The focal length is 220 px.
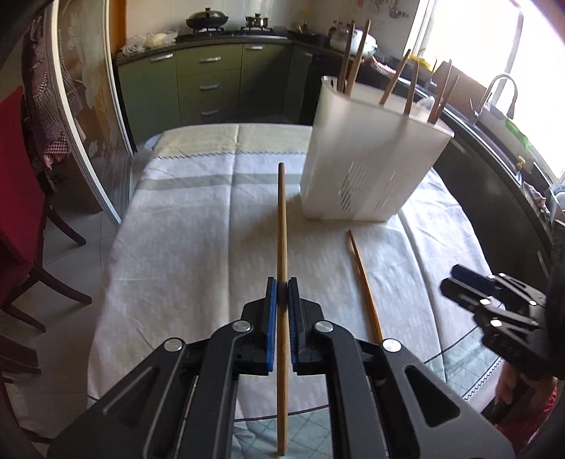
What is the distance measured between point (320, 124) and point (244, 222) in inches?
5.38

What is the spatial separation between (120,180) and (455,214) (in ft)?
4.488

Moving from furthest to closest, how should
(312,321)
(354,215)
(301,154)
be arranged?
(301,154)
(354,215)
(312,321)

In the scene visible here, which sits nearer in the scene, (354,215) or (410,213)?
(354,215)

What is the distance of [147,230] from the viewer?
0.224 m

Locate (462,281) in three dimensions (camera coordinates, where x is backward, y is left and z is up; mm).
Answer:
(-156, -180, -49)

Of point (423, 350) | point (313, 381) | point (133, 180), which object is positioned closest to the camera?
point (313, 381)

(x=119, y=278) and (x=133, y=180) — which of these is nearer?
(x=119, y=278)

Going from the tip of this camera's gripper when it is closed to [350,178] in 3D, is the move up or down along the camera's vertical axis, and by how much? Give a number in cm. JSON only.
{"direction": "up", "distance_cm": 8.8}

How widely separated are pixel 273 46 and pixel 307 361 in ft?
5.784

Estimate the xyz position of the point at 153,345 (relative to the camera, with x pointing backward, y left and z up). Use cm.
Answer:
(-15.6, 11.8, -10.5)

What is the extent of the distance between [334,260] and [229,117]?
1692mm

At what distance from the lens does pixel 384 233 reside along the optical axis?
0.877 ft

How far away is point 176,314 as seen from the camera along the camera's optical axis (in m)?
0.178

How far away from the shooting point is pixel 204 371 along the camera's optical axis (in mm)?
53

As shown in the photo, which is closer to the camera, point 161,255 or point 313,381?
point 313,381

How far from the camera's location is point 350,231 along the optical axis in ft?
0.840

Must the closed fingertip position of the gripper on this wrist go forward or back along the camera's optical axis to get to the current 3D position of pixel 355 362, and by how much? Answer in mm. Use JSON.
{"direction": "back", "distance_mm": 73}

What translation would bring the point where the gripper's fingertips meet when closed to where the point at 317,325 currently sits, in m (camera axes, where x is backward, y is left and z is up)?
(0.053, -0.015, -0.002)

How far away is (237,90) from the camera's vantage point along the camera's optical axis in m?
1.369

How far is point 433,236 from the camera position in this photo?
281 mm

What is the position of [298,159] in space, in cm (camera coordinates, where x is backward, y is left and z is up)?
(-33.2, -2.8, 11.4)

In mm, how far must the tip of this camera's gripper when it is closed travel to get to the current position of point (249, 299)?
80

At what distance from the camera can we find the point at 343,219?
0.268 meters

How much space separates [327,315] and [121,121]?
1.582m

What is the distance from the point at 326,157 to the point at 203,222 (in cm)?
15.3

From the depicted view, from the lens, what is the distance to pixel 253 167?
1.007ft
